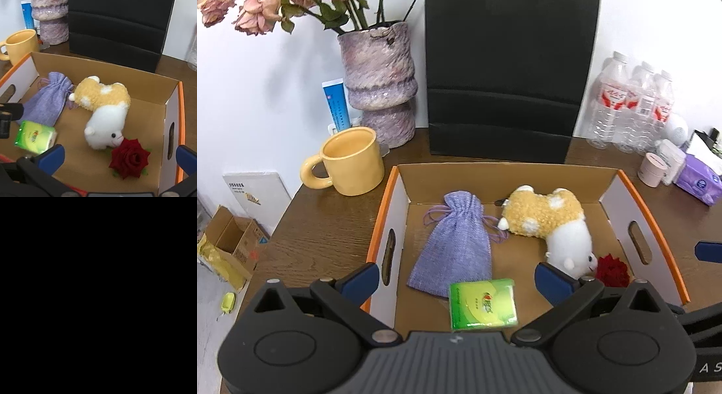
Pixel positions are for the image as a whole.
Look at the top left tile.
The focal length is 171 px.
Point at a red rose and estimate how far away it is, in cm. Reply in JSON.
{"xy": [130, 158], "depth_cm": 23.6}
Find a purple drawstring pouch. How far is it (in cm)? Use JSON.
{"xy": [47, 100], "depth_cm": 29.9}
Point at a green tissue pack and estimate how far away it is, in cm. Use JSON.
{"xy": [35, 133], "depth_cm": 25.3}
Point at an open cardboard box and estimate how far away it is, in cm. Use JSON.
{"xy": [175, 105], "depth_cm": 29.3}
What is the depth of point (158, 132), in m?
0.311
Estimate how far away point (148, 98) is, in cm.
35.3
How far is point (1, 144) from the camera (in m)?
0.256
